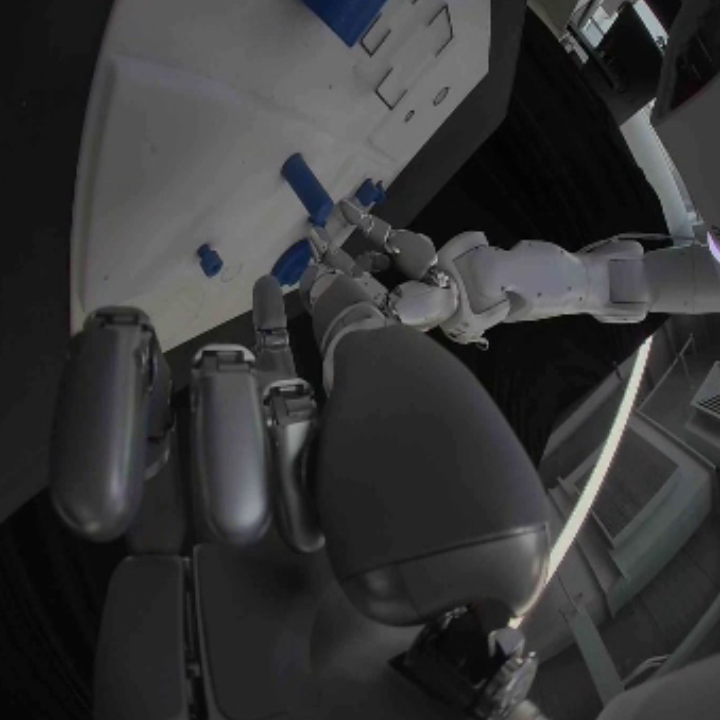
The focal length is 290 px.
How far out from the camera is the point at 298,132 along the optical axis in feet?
0.472

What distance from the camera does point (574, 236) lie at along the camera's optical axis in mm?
1172

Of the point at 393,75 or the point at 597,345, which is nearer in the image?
the point at 393,75

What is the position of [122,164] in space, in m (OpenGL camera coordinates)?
(-0.088, 0.058, -0.074)

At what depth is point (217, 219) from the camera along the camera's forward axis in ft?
0.487

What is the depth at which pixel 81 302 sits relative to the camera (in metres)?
0.101

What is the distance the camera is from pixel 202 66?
78mm

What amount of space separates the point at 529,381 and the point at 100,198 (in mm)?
1596

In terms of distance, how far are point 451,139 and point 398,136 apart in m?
0.218

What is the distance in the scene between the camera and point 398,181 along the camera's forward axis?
0.397 meters

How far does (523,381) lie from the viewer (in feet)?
4.387

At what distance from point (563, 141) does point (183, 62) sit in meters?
1.644

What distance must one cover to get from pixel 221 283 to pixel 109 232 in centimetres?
14.8

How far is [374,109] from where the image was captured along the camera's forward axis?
196 millimetres

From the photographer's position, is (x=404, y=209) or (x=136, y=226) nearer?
(x=136, y=226)

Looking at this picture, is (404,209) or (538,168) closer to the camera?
(404,209)

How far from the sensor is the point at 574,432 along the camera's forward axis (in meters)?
2.462

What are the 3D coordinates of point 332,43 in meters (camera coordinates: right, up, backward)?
(-0.012, 0.136, -0.116)

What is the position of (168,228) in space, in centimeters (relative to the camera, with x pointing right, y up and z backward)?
(-9.8, 5.4, -12.0)

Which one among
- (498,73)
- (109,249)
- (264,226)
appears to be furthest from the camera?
(498,73)

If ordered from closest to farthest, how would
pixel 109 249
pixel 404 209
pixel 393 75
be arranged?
pixel 109 249 < pixel 393 75 < pixel 404 209

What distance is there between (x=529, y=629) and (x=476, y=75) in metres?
2.521

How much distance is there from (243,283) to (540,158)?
1490mm
